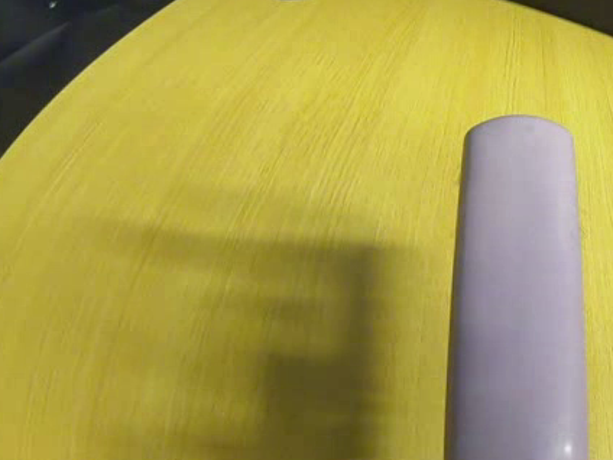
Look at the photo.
### The spot at pixel (216, 35) is how far from the camera, in centimetres?
44.1

### Figure out whether the spot at pixel (450, 232) or the spot at pixel (396, 116) is nearer the camera.
spot at pixel (450, 232)

### So how far away from us is the spot at pixel (336, 25) in this picture, in centimetres?
44.5

### Compare the depth of the spot at pixel (346, 459) and the spot at pixel (301, 47). Which is farther?
spot at pixel (301, 47)

### Depth reading at the spot at pixel (421, 285), in centimetres?
25.8

